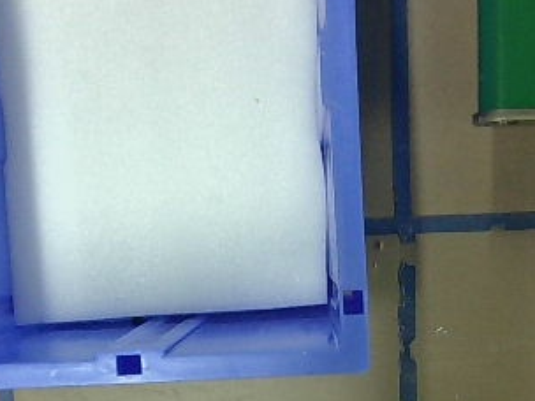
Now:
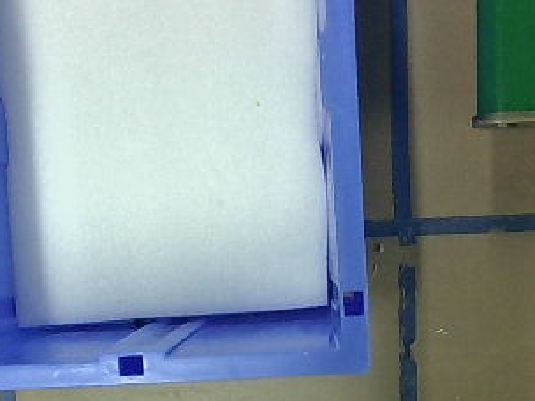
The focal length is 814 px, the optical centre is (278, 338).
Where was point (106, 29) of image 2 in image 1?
[104, 25]
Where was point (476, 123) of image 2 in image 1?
[477, 121]
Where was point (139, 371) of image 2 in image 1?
[137, 371]
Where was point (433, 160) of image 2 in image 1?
[434, 158]
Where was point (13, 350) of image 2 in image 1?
[10, 349]
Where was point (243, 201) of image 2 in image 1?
[242, 199]
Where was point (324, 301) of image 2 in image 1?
[323, 300]
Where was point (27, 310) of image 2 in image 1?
[24, 308]
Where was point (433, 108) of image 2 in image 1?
[434, 105]
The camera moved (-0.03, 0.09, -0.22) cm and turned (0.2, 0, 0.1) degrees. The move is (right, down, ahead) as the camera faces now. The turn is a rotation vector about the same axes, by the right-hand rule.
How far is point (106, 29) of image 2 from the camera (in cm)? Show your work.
Match in image 1: (104, 25)
Lens distortion: small
Without the rotation = (104, 25) rotated by (-0.2, 0, -0.1) degrees = (104, 29)
Disparity in x = 104 - 106 = -2 px, too small to triangulate
Depth by eye: about 42.8 cm
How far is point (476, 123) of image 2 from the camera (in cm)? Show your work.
Match in image 1: (477, 121)
Lens distortion: small
Without the rotation = (477, 121) rotated by (-0.2, 0, -0.1) degrees = (476, 124)
Disparity in y = 124 - 123 = 1 px, too small to triangulate
Depth by eye: about 40.1 cm
